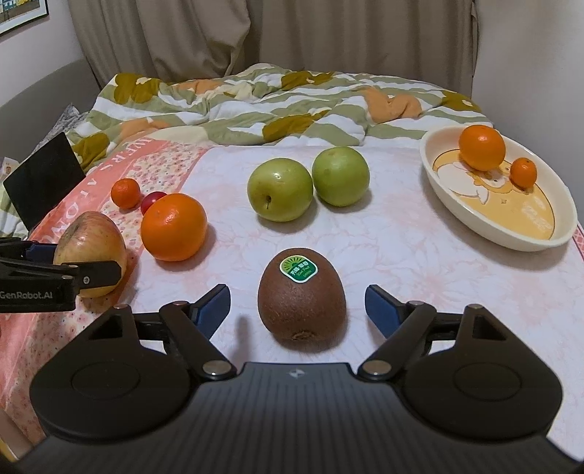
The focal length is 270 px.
Q1. If a printed copy of the photo were rotated by 180 degrees once, where would the tangerine at (173, 229) be, left or right?
A: right
B: left
A1. A

Q2. Scanning the photo from the right edge inward, does the brown kiwi show up later than the tangerine at (173, 229)?
A: no
B: yes
A2. A

